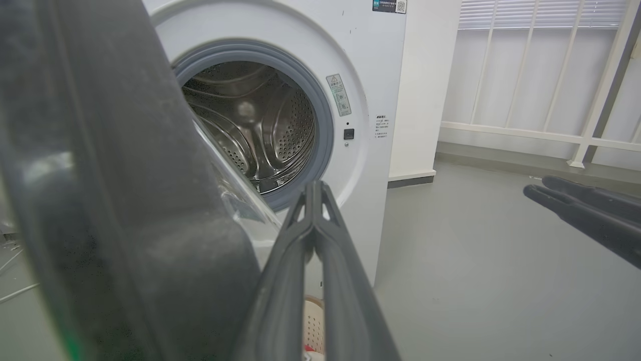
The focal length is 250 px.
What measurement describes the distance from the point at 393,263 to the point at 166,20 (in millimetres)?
856

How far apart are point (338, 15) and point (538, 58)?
142.9 cm

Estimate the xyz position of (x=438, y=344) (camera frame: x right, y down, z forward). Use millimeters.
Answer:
(291, 411, 577)

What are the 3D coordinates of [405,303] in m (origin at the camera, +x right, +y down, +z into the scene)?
(0.247, 0.363, 0.681)

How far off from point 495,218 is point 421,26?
2.891 feet

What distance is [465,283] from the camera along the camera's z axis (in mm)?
740

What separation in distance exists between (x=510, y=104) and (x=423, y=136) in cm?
61.8

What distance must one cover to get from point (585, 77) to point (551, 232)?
83.5cm

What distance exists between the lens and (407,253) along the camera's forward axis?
0.863 metres

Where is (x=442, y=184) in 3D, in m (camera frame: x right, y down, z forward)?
(0.684, 0.058, 1.336)

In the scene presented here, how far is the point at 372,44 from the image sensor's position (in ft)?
1.426

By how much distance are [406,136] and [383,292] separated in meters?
0.785

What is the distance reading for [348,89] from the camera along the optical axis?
0.477 m

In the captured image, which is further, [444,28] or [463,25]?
[463,25]

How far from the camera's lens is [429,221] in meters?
1.034

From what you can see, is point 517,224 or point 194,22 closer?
point 194,22

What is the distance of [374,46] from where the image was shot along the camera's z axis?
1.433ft

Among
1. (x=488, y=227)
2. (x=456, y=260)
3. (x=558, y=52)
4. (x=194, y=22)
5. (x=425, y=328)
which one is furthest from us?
(x=558, y=52)

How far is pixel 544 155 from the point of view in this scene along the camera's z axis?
137.3 centimetres

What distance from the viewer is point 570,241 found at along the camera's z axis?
884 millimetres

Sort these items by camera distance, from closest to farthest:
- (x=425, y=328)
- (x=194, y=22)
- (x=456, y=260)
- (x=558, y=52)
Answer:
(x=194, y=22) → (x=425, y=328) → (x=456, y=260) → (x=558, y=52)

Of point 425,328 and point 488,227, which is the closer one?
point 425,328

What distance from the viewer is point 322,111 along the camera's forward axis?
483mm
